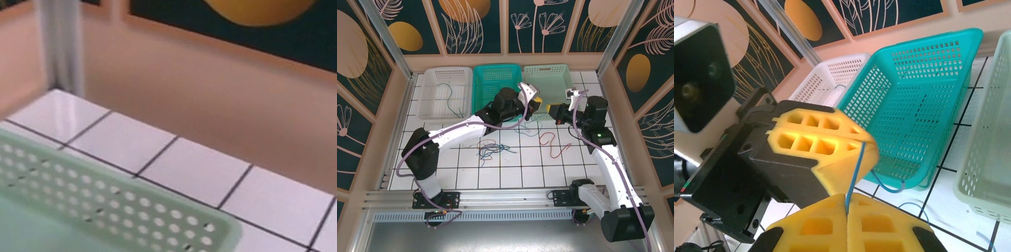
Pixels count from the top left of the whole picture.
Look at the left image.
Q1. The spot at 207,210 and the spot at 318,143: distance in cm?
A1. 25.0 cm

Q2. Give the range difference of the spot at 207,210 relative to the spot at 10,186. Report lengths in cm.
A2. -10.0 cm

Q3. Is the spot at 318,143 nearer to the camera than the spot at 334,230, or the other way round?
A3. the spot at 334,230

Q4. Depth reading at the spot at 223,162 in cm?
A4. 59.0 cm

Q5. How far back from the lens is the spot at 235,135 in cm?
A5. 65.7 cm

